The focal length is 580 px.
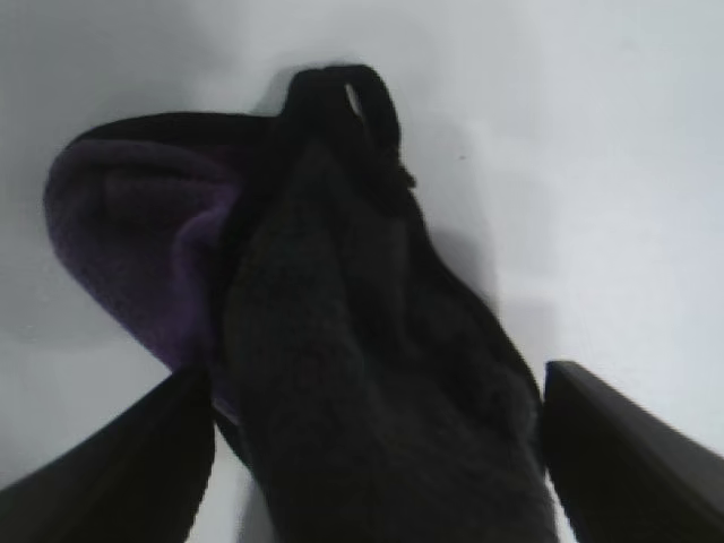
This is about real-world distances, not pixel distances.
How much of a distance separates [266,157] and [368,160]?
2.3 centimetres

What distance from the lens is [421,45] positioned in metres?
0.149

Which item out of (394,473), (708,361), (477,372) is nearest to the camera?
(394,473)

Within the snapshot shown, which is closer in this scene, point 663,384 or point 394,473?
point 394,473

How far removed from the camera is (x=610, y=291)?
15.6 centimetres

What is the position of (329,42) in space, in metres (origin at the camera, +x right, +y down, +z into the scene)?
(-0.009, -0.056, 0.150)

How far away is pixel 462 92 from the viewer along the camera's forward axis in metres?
0.150

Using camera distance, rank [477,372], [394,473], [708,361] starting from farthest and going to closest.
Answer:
[708,361], [477,372], [394,473]

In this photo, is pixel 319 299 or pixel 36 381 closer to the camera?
pixel 319 299

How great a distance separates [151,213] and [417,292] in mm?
66

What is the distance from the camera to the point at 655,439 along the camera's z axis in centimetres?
8.4

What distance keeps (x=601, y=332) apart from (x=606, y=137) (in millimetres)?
52

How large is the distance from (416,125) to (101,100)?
3.25 inches

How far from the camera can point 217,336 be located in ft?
0.422

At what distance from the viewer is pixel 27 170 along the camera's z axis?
15.7 cm

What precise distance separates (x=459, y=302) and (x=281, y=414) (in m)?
0.054

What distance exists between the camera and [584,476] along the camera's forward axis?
0.100m

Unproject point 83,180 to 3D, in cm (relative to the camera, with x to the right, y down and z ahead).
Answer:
(-6.8, -1.9, 14.0)

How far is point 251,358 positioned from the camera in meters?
0.115

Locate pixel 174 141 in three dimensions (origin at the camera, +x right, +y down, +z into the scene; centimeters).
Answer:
(-4.7, -2.9, 14.3)

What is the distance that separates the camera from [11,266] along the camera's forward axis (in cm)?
16.0

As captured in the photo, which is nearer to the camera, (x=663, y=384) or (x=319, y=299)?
(x=319, y=299)

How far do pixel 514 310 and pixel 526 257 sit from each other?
0.58 inches
